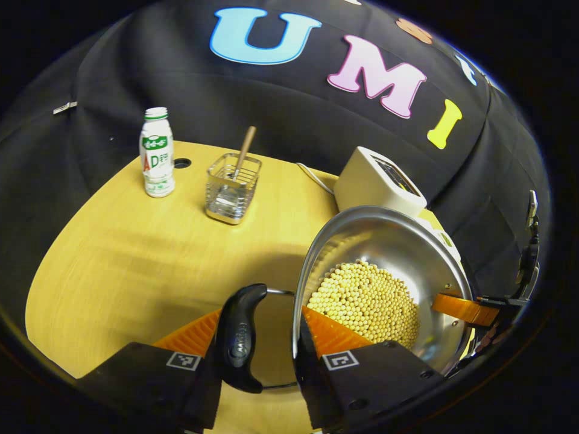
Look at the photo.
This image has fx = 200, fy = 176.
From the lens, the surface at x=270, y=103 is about 50.9 cm away.
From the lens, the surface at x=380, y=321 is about 17.9 cm away.
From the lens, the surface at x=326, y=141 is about 63.5 cm away.
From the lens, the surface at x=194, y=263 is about 22.7 cm away.
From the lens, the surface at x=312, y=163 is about 69.2 cm away.
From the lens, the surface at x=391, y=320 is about 18.1 cm away.
